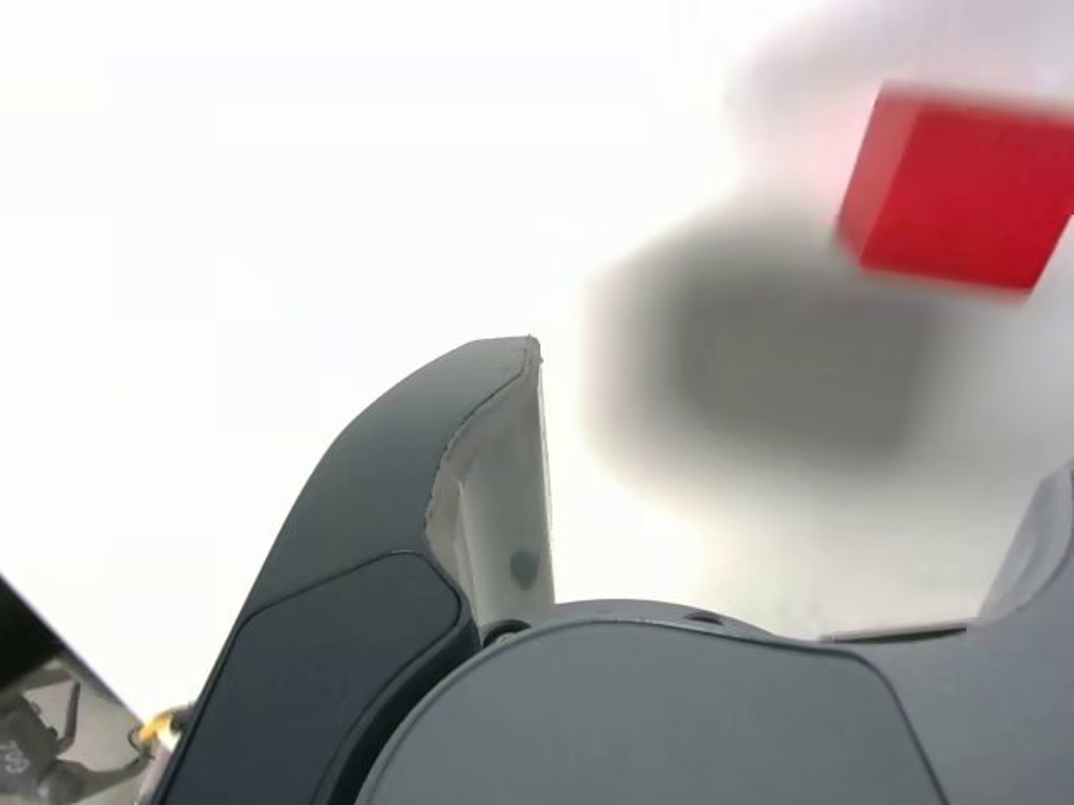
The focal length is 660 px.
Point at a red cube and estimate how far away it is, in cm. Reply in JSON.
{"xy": [960, 193], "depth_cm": 14.8}
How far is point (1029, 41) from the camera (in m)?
0.163
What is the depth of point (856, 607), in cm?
26.5
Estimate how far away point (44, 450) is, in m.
0.343
